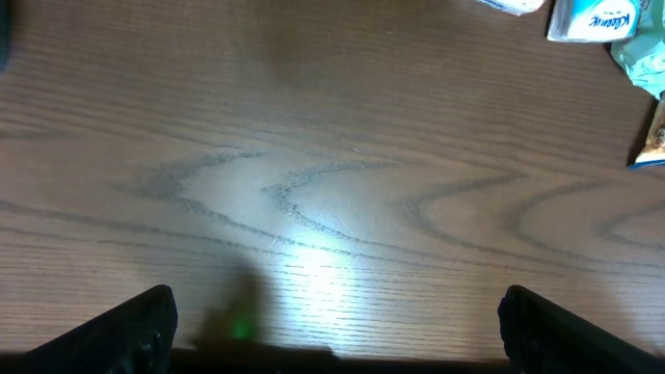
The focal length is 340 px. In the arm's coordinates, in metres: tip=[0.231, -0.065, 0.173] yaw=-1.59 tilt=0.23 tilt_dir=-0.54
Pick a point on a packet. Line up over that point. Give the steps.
Packet: pixel (589, 21)
Spot straight below the gripper: (307, 170)
Gap right in the picture ≈ 0.194 m
Gap up in the picture ≈ 0.112 m
Picture right, in the arm's axes = (cos(yaw), sin(yaw)) = (cos(-1.59), sin(-1.59)) = (-0.019, -1.000)
Picture up, in the arm's axes = (-sin(yaw), cos(yaw)) = (1.000, -0.019)
Move = gap right · picture right + gap up · picture up = 0.194 · (-0.019, -1.000) + 0.112 · (1.000, -0.019) = (0.108, -0.196) m
Target = tip + move = (0.231, -0.065) + (0.108, -0.196) = (0.339, -0.261) m
Distance to move = √(0.108² + (-0.196)²) = 0.224 m
Lined up already (within 0.02 m)? 0.224 ≥ 0.02, so no
